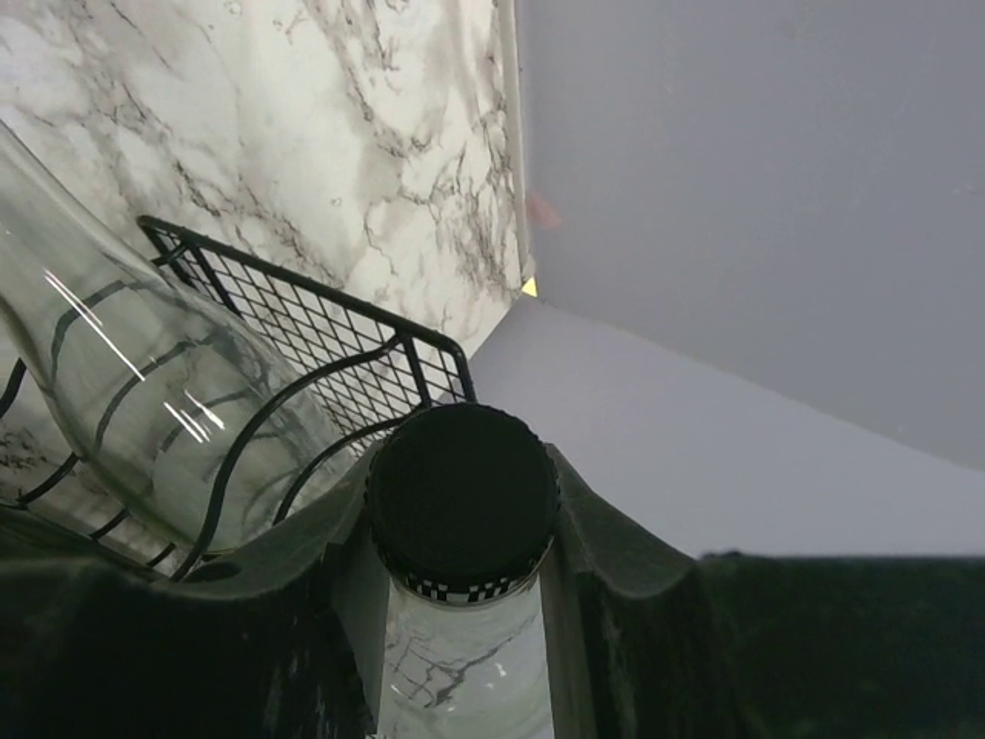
Do you know how wide the black cap at (464, 499) is in cm?
Answer: It's about 3cm across.
